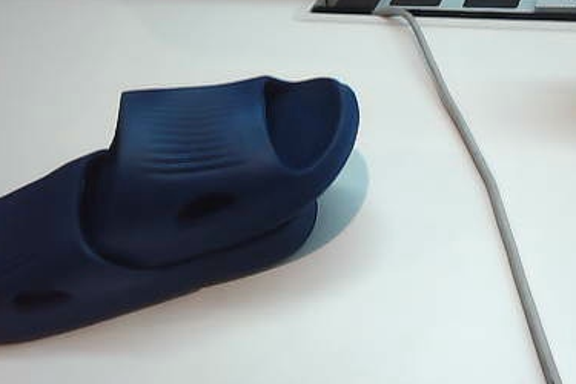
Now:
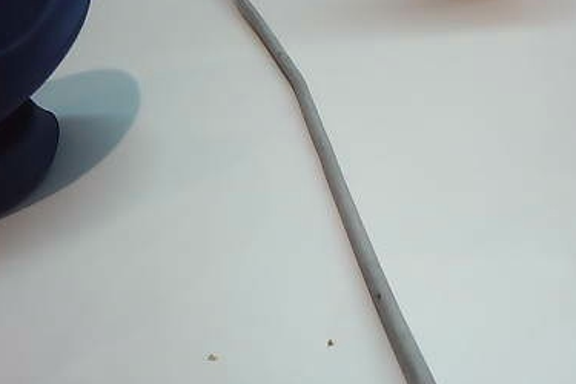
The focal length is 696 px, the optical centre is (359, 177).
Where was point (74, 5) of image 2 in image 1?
[349, 135]
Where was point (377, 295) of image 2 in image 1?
[551, 382]
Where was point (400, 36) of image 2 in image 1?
[573, 148]
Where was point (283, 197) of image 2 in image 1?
[481, 286]
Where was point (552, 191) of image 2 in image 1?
out of view
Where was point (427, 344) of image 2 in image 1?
out of view
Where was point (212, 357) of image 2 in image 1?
out of view
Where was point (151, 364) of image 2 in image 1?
out of view
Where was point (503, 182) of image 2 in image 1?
out of view
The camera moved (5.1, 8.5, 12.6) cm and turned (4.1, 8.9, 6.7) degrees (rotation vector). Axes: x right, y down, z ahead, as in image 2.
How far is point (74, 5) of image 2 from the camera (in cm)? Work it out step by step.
Same point in image 1: (349, 135)
Lens distortion: small
With the camera's turn undone = (349, 135) rotated by (-4.1, -8.9, -6.7) degrees = (238, 192)
Parallax in y = 192 - 5 = 187 px
Pixels from centre = 192 - 177 = 15 px
Depth = (focal length × move down - pixels from centre × move ahead) / parallax = (696 × 8.5 - 15 × 12.6) / 187 = (5916 - 189) / 187 = 5727 / 187 = 30.6 cm
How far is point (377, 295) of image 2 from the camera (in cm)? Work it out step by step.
Same point in image 1: (551, 382)
Lens distortion: small
With the camera's turn undone = (551, 382) rotated by (-4.1, -8.9, -6.7) degrees = (467, 412)
Parallax in y = 412 - 295 = 117 px
Pixels from centre = 412 - 177 = 235 px
Depth = (focal length × move down - pixels from centre × move ahead) / parallax = (696 × 8.5 - 235 × 12.6) / 117 = (5916 - 2961) / 117 = 2955 / 117 = 25.3 cm
